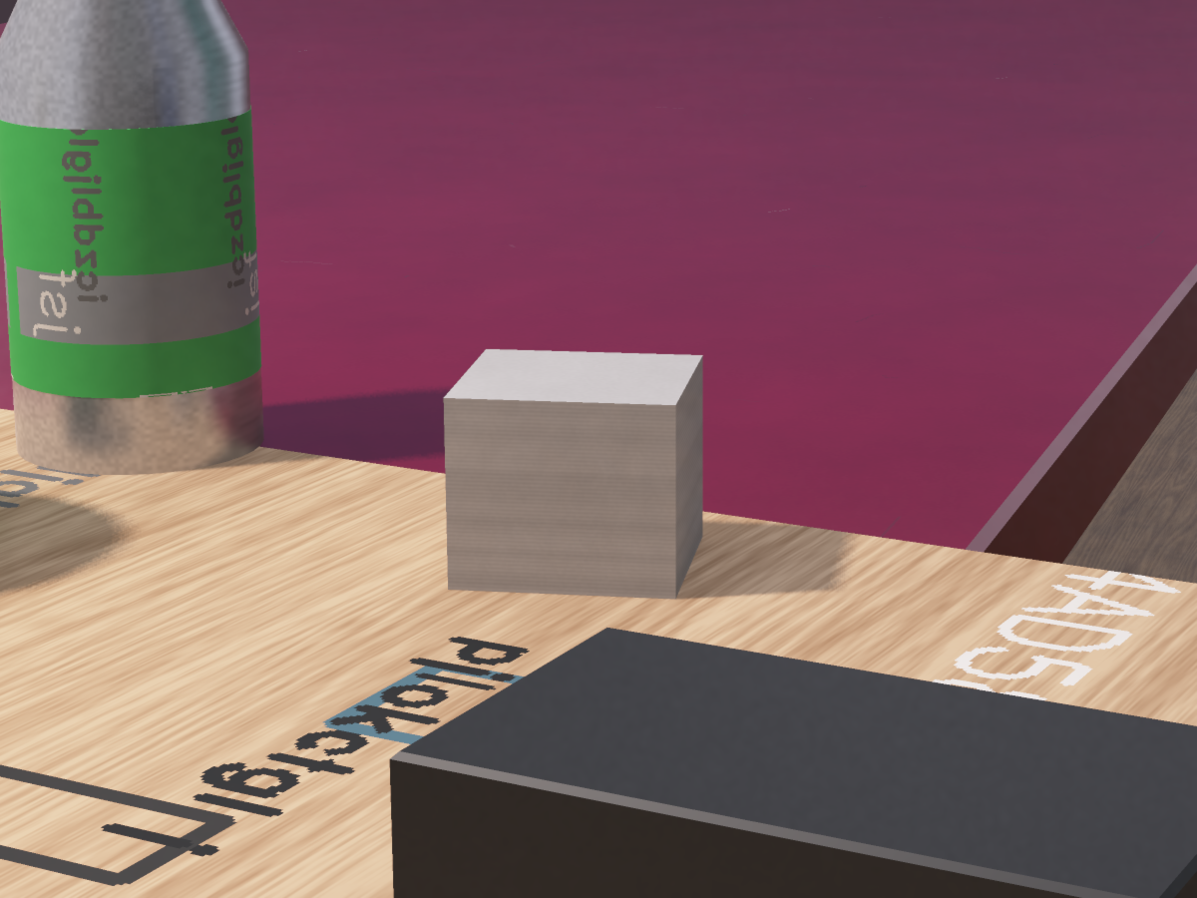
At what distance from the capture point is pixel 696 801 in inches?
11.97

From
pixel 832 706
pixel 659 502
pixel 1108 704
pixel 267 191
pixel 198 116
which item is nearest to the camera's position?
pixel 832 706

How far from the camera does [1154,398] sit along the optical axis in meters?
0.67

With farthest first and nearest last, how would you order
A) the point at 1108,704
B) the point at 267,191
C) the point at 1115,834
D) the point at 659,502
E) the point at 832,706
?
the point at 267,191 > the point at 659,502 > the point at 1108,704 > the point at 832,706 > the point at 1115,834

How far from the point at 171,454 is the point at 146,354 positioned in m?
0.02

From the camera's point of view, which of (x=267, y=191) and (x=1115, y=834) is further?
(x=267, y=191)

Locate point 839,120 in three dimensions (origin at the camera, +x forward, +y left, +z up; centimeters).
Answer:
(98.0, -8.3, 11.3)

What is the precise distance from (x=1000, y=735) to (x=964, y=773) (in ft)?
0.04

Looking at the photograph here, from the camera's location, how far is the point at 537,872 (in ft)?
1.03

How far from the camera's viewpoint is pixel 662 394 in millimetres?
465

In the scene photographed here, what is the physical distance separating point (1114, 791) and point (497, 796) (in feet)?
0.22

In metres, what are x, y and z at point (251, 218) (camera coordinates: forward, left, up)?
(0.550, 0.067, 0.045)

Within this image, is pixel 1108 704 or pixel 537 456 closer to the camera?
pixel 1108 704

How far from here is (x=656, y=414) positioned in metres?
0.46

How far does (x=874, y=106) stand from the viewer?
101.1cm

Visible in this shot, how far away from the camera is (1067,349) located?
64.4 cm

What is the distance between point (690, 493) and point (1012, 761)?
17.1 centimetres

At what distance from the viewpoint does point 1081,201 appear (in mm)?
826

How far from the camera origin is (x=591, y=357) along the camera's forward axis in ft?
1.61

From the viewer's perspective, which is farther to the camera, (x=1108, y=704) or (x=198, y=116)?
(x=198, y=116)

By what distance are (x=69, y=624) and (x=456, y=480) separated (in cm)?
6.6

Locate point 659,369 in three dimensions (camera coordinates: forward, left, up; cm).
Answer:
(48.1, -1.0, 1.3)

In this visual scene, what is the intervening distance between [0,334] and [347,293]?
89 millimetres
